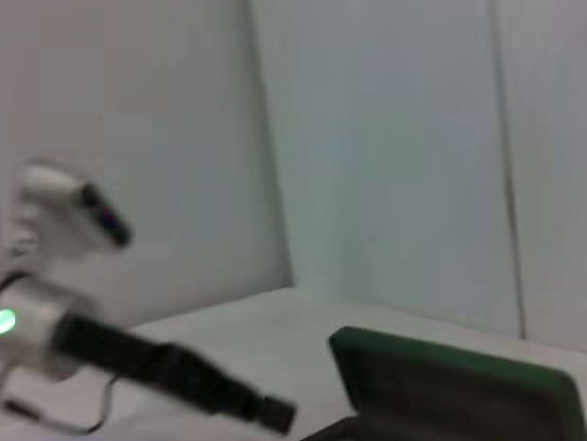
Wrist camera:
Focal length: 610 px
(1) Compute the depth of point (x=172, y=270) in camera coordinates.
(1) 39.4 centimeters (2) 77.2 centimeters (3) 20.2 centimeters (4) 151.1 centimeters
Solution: (2)
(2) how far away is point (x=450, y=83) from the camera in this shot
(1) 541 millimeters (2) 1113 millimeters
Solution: (1)
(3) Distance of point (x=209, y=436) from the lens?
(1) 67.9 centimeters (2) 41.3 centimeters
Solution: (2)
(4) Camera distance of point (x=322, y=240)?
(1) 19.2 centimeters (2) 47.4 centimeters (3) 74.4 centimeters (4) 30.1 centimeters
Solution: (3)
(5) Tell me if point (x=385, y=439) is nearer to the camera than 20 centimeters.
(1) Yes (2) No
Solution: (2)
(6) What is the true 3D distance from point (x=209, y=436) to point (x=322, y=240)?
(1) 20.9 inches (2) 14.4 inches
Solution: (2)
